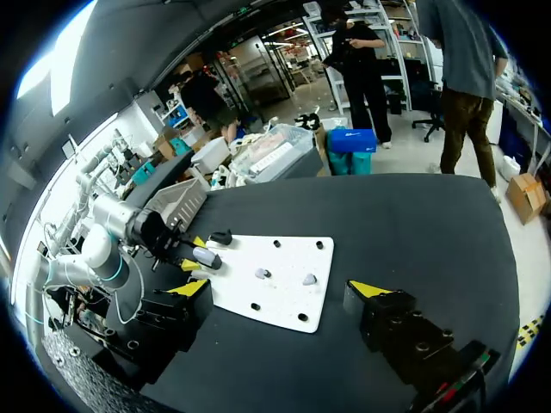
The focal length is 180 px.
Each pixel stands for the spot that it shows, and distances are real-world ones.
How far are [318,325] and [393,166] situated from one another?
5.402 feet

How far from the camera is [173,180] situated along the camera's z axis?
1284 millimetres

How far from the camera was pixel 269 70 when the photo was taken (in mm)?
4059

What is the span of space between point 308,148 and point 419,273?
693mm

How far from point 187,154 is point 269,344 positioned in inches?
62.78

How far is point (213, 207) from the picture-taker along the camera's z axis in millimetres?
536

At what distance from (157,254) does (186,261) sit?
72 millimetres

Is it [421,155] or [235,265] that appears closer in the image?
[235,265]

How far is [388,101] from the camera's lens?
1.916 metres

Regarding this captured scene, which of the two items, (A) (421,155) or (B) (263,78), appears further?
(B) (263,78)

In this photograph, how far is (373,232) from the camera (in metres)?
0.278

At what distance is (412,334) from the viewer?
0.133 feet

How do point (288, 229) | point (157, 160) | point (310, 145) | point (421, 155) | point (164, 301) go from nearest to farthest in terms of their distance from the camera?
point (164, 301)
point (288, 229)
point (310, 145)
point (421, 155)
point (157, 160)

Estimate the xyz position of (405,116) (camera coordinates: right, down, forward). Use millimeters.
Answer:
(1806, -1432, 1852)

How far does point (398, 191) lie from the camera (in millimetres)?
307

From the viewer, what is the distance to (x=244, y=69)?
12.141 feet

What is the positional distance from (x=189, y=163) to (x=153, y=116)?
168.45 inches

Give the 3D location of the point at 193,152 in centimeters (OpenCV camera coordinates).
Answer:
(-77.9, -57.6, 144.6)

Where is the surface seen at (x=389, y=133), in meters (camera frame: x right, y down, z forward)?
(1.138, -0.851, 1.485)

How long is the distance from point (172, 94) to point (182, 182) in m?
4.707

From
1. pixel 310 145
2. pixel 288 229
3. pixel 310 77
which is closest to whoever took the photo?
pixel 288 229

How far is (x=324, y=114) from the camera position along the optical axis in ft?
9.081

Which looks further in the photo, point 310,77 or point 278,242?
point 310,77
